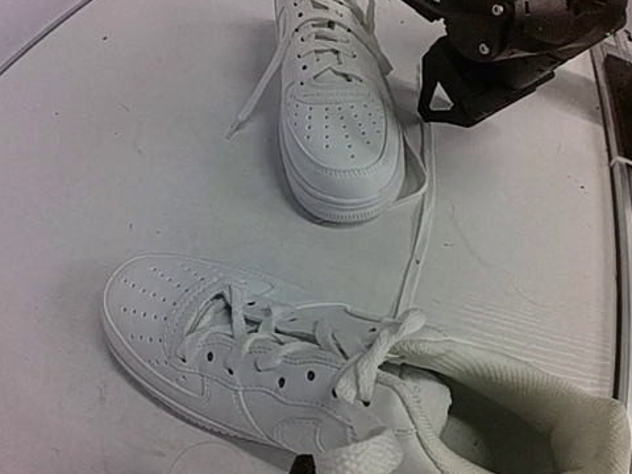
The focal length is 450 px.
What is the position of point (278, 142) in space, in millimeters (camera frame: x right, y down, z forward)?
(-32, -80, 374)

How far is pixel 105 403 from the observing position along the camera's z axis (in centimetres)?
24.8

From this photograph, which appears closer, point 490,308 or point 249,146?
point 490,308

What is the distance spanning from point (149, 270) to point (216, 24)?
371 millimetres

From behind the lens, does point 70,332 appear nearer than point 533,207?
Yes

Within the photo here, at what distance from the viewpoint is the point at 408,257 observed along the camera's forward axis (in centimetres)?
31.3

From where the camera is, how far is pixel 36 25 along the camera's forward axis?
52.7 cm

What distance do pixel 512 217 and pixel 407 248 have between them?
9.6 centimetres

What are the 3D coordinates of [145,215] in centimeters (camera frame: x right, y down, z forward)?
(-13.2, -1.7, 33.0)

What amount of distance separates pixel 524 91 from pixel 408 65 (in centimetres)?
17.6

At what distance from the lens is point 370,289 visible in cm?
29.8

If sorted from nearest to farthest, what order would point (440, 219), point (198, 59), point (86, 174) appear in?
point (440, 219), point (86, 174), point (198, 59)

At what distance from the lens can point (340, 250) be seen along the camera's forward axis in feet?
1.03

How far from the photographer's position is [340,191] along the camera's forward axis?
0.30 meters

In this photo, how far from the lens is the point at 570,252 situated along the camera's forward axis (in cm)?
31.8

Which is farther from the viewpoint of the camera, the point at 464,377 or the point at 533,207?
the point at 533,207

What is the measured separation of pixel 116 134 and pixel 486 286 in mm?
340

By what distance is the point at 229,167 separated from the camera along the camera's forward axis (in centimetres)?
35.6

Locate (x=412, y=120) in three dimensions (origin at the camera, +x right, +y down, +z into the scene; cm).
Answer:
(8.8, -10.7, 39.4)

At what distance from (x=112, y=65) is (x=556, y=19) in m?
0.44

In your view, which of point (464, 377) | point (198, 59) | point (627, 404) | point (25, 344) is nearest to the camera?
point (464, 377)

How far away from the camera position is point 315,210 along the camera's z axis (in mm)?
317

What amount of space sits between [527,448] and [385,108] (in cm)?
25.4
